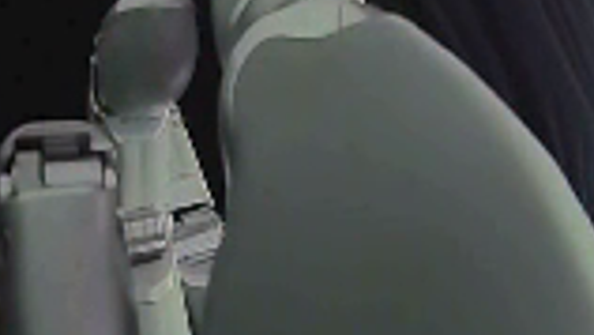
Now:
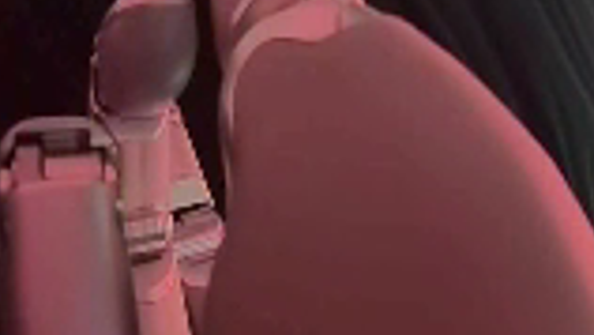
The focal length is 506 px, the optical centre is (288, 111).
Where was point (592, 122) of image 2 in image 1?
[587, 122]
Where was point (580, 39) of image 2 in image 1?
[577, 36]
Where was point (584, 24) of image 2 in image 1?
[581, 21]
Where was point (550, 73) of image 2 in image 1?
[546, 68]
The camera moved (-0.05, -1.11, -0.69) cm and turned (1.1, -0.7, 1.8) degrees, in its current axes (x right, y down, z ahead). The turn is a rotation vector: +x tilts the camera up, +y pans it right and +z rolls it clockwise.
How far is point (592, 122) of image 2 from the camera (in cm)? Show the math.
In image 1: (587, 122)
Lens distortion: too large to triangulate
Depth ~ 190.4 cm
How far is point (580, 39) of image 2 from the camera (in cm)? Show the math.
In image 1: (577, 36)
Lens distortion: too large to triangulate
Depth ~ 198.1 cm
